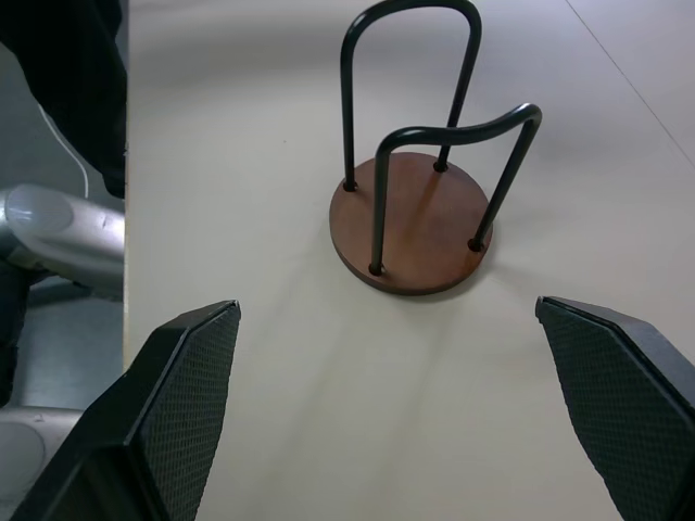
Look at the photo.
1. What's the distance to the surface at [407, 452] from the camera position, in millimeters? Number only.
207
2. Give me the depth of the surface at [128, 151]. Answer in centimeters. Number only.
29.9
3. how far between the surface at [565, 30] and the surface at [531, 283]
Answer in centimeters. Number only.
25.0
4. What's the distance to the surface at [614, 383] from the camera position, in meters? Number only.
0.074
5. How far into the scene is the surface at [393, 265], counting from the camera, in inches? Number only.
9.8
